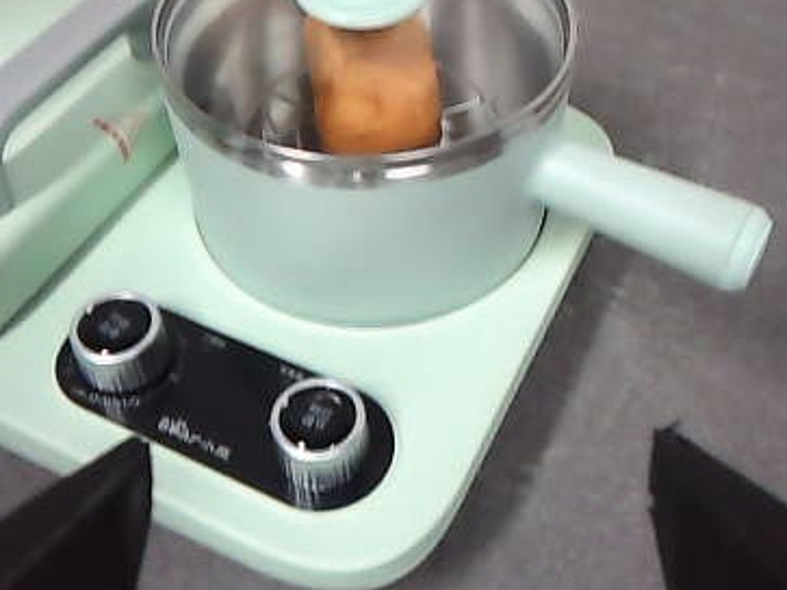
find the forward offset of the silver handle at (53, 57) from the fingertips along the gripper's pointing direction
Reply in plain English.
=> Still 277 millimetres.
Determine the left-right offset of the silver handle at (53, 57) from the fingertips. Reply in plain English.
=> Looks like 135 millimetres left.
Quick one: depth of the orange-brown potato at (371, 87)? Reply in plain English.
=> I'd estimate 359 millimetres.
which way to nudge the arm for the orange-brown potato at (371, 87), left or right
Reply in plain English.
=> My answer: left.
